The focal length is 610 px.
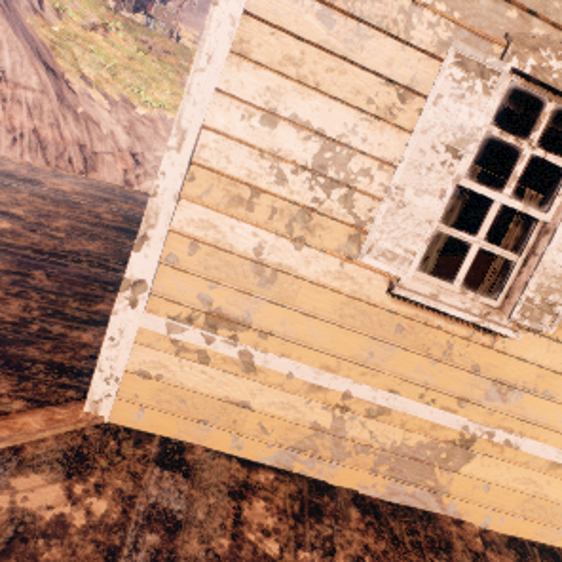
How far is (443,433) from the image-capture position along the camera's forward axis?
4.28 m

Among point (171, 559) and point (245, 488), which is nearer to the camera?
point (171, 559)

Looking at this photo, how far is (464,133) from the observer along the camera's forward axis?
11.9ft

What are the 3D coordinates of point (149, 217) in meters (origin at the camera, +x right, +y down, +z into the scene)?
(-0.77, -0.36, 3.75)

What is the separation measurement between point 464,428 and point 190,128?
275cm

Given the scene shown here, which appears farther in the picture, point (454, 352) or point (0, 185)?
point (0, 185)

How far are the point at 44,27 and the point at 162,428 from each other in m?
21.1

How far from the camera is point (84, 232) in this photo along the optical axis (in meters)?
8.16

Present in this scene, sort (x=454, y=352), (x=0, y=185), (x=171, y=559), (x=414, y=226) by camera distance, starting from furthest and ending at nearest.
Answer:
(x=0, y=185) > (x=454, y=352) > (x=414, y=226) > (x=171, y=559)

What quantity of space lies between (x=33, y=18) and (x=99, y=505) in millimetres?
22498

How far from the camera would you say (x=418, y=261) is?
3824mm

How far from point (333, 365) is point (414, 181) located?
52.2 inches

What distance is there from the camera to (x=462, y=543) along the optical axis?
13.9 ft

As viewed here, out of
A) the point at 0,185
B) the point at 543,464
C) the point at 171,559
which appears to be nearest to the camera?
the point at 171,559

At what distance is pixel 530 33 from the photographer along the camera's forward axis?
348 centimetres

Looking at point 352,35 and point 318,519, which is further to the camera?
point 318,519

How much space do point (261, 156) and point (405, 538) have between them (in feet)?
9.09

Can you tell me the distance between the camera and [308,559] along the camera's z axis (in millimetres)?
3618

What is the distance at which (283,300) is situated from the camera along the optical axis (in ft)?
12.9

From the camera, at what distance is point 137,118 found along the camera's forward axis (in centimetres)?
2099

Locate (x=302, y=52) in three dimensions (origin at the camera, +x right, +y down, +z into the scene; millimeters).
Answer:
(140, -1265, 3540)

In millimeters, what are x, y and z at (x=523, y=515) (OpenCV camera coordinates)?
(1923, 1863, 4525)

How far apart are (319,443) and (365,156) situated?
200cm
